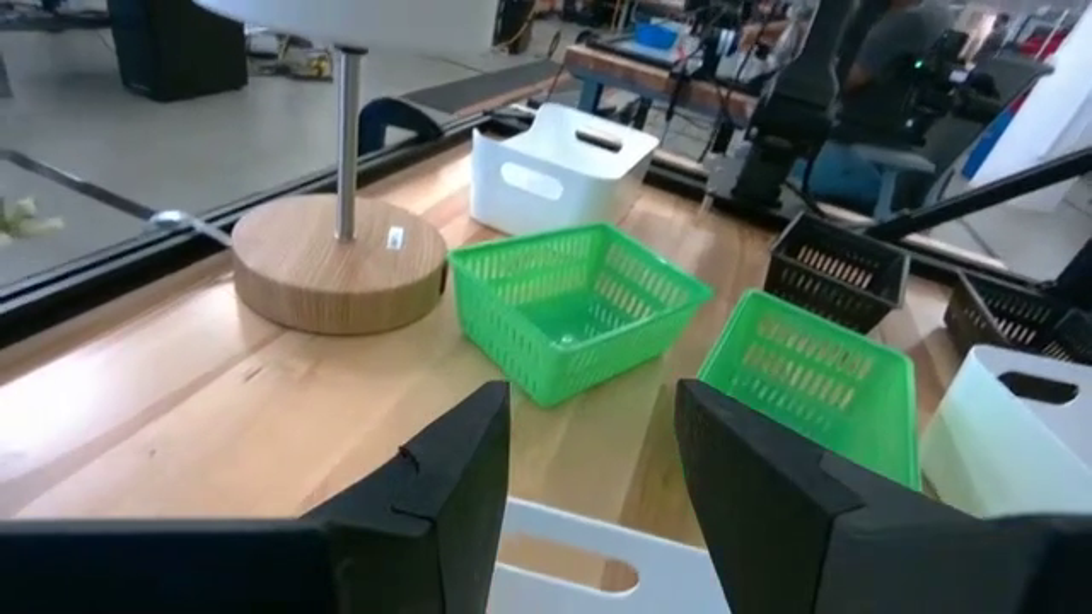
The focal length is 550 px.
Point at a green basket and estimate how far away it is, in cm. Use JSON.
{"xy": [577, 306], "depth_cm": 44.1}
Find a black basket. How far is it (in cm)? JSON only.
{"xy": [855, 295], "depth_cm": 45.8}
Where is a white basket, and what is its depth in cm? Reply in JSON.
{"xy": [551, 181], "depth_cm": 47.4}
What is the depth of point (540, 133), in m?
0.637
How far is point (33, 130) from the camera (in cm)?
241.6
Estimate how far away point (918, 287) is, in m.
0.637
